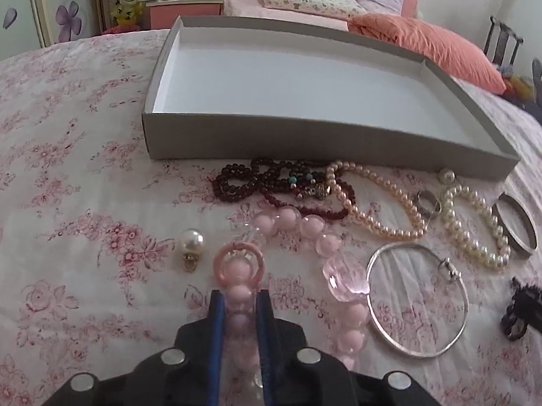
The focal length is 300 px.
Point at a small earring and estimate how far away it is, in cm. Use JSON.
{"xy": [191, 239], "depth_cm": 13.7}
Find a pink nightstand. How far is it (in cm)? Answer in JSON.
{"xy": [162, 15], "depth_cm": 141.8}
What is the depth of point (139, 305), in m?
0.125
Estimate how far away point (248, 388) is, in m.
0.109
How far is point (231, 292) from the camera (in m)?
0.129
